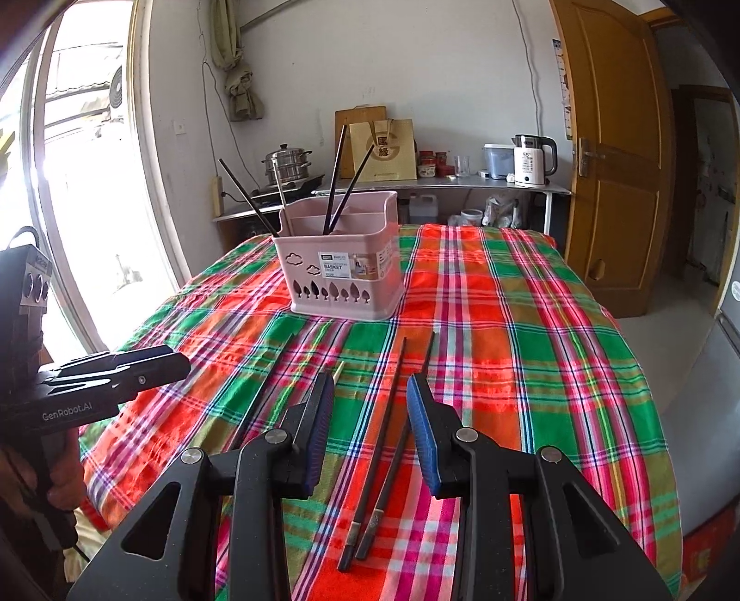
From the lens, the spot at (508, 436) is about 18.9 cm away.
In terms of distance to the camera, between the spot at (285, 217) and the spot at (310, 107) the larger belongs to the spot at (310, 107).
The spot at (383, 258) is at a depth of 31.5 cm.
